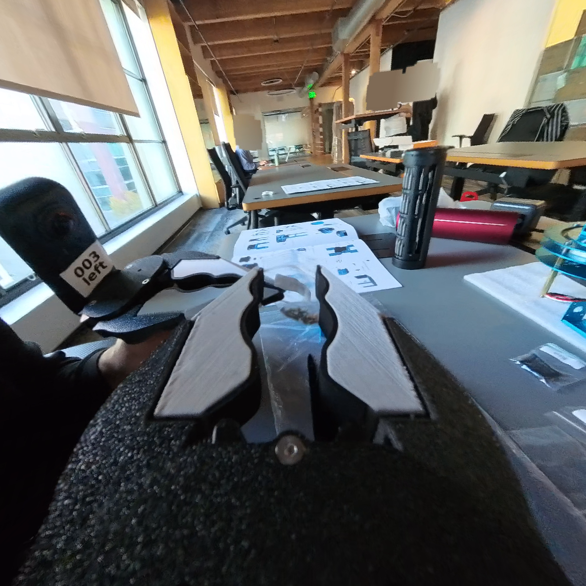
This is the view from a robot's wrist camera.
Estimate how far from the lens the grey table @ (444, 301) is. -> Around 337 mm.
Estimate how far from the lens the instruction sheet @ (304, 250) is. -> Around 530 mm.
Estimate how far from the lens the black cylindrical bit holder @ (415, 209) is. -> Around 377 mm.
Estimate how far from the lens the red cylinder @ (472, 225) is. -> Around 465 mm.
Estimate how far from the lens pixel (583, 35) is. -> Around 3088 mm.
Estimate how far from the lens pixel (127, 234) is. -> Around 2540 mm.
